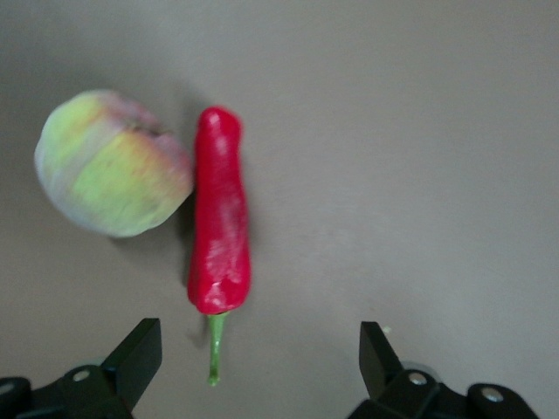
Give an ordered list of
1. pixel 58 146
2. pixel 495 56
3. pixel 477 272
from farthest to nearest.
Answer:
pixel 477 272, pixel 495 56, pixel 58 146

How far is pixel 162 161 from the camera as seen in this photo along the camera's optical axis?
0.576 ft

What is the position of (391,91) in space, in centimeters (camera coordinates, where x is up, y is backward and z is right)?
(8.5, -23.4, 7.6)

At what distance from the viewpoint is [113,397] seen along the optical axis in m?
0.087

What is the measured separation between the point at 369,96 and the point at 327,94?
3.0 cm

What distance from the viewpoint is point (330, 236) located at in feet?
0.814

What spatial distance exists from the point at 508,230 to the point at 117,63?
0.309 metres

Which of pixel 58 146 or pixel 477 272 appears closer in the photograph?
pixel 58 146

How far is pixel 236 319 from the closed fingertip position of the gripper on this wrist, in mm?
89

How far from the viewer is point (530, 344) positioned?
0.295 metres

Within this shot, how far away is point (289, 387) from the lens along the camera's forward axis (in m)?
0.267

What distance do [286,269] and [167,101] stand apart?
0.140 m

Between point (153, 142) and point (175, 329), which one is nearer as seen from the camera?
point (153, 142)

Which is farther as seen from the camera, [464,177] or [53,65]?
[464,177]

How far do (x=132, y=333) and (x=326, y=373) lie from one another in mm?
184

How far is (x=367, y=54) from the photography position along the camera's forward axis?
22.7 cm

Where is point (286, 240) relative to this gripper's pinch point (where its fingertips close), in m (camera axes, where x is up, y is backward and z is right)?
(0.043, -0.079, 0.014)

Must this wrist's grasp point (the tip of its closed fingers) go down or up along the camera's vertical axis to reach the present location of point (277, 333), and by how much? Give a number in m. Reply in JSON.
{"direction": "down", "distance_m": 0.029}

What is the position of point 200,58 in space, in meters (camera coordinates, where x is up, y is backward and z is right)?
(0.097, -0.212, -0.052)

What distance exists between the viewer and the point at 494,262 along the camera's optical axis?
0.273 meters

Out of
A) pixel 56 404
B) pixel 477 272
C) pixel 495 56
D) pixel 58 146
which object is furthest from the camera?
pixel 477 272

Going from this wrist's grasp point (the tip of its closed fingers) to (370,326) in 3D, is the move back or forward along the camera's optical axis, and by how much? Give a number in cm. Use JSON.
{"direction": "back", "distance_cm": 2.1}

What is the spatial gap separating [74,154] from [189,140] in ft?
0.250

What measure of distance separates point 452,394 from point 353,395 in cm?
19.6

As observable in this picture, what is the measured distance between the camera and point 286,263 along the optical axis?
0.247 meters

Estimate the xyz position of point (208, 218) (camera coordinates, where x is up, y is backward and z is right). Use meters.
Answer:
(-0.003, -0.198, -0.043)

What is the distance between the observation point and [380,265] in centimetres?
25.8
